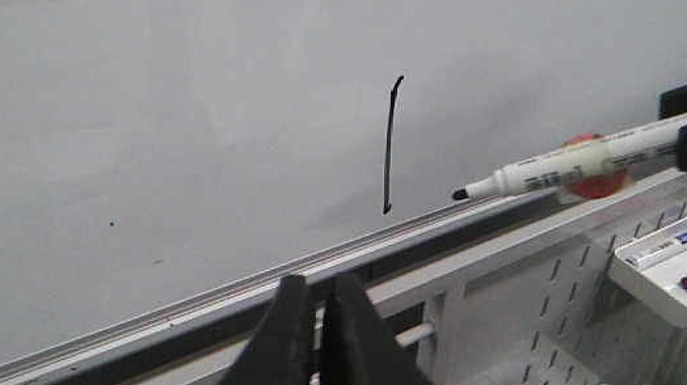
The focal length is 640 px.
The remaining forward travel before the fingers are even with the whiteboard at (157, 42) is 17.4 cm.
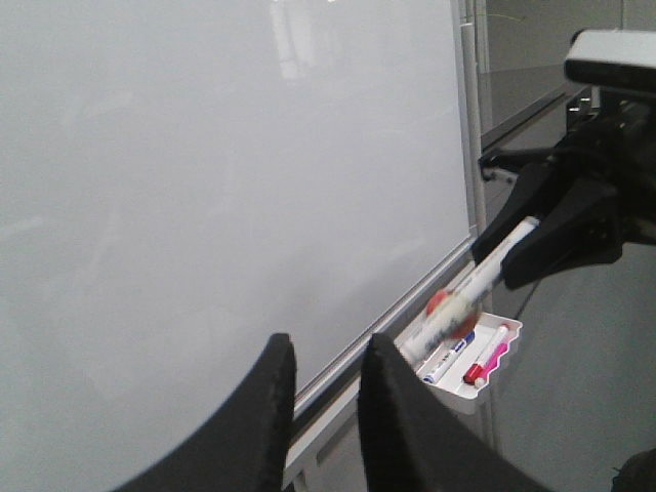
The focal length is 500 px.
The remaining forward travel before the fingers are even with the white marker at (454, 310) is 13.3 cm.
